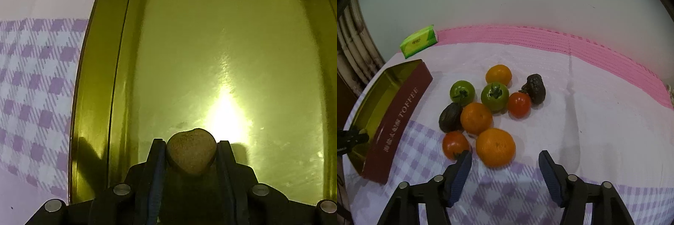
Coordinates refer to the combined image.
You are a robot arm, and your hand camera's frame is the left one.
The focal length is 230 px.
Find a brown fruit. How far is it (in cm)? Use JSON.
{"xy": [191, 155], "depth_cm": 11.1}
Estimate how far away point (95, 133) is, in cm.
11.6
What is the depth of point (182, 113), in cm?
14.3
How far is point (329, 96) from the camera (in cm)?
14.0
